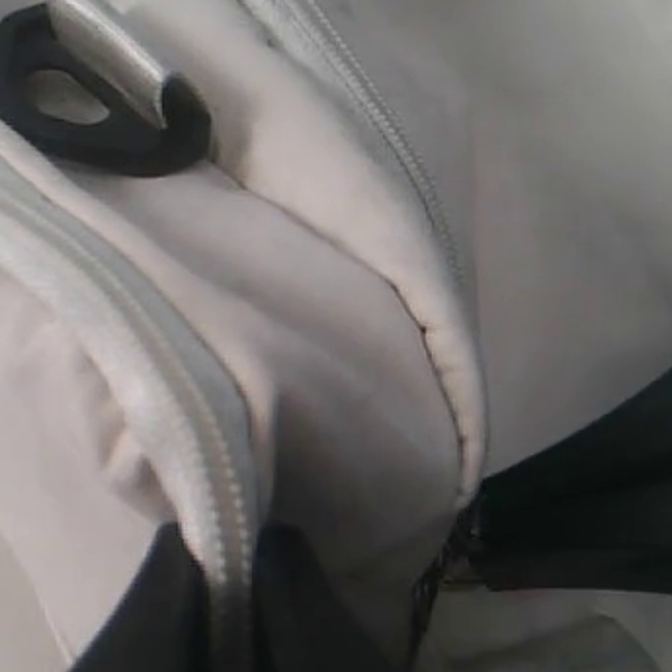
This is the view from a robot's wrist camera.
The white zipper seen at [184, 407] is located 1 in from the end effector's fingertips.
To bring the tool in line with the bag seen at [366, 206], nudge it right.
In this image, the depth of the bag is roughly 6 in.
